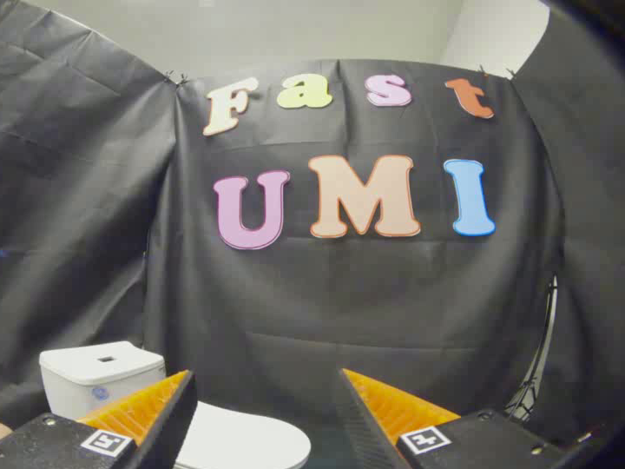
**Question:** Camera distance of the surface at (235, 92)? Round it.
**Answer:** 43 in

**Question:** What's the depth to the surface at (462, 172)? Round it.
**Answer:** 33 in

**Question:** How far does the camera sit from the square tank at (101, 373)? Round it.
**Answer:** 16 in

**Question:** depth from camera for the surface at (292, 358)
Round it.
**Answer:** 30 in

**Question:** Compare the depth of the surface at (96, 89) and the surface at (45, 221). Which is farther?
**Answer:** the surface at (96, 89)

